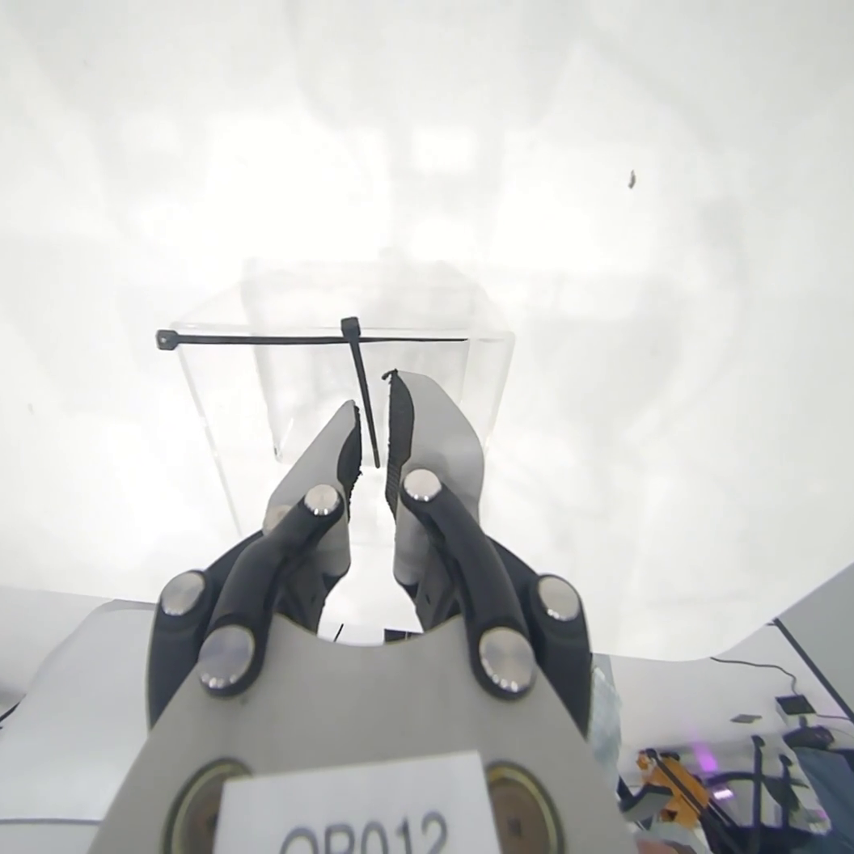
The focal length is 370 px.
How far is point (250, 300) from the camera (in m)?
0.132
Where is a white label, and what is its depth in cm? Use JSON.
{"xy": [429, 805], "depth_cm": 4.4}
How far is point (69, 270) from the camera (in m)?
0.130
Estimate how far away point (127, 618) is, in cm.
45.5
